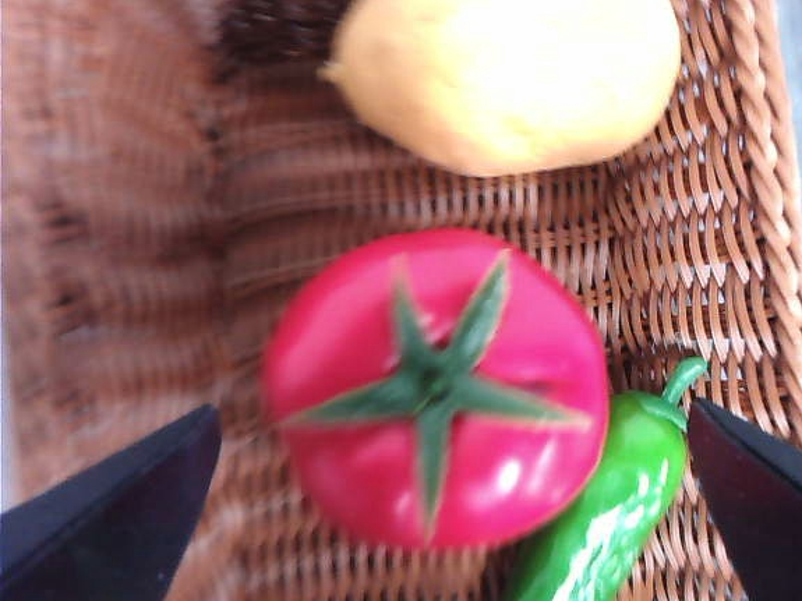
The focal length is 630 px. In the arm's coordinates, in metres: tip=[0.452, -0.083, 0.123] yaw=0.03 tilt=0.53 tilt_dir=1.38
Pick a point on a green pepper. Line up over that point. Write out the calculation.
Green pepper: at (614, 497)
Where the gripper would land: (456, 416)
Gap right in the image: about 0.050 m
Gap up in the image: about -0.026 m
Image right, in the arm's axes = (cos(yaw), sin(yaw)) = (cos(0.03), sin(0.03)) = (1.000, 0.030)
Image up, in the arm's axes = (-sin(yaw), cos(yaw)) = (-0.030, 1.000)
Move = gap right * image right + gap up * image up = 0.050 * (1.000, 0.030) + (-0.026) * (-0.030, 1.000) = (0.051, -0.024) m
New position = tip + move = (0.452, -0.083) + (0.051, -0.024) = (0.503, -0.107) m
Length of the move = sqrt(0.051^2 + (-0.024)^2) = 0.056 m
Lined up before moving (within 0.02 m)? 0.056 >= 0.02, so no
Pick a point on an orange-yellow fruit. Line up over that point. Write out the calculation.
Orange-yellow fruit: at (509, 49)
Where the gripper would land: (456, 416)
Gap right in the image: about 0.014 m
Gap up in the image: about 0.085 m
Image right, in the arm's axes = (cos(yaw), sin(yaw)) = (cos(0.03), sin(0.03)) = (1.000, 0.030)
Image up, in the arm's axes = (-sin(yaw), cos(yaw)) = (-0.030, 1.000)
Move = gap right * image right + gap up * image up = 0.014 * (1.000, 0.030) + 0.085 * (-0.030, 1.000) = (0.011, 0.085) m
New position = tip + move = (0.452, -0.083) + (0.011, 0.085) = (0.463, 0.002) m
Length of the move = sqrt(0.011^2 + 0.085^2) = 0.086 m
Lined up before moving (within 0.02 m)? 0.086 >= 0.02, so no
